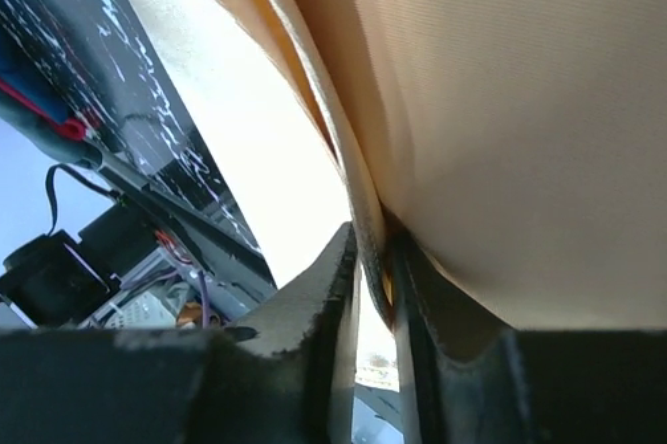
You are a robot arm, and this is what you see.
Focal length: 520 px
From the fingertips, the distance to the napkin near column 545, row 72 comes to 8.6 cm.
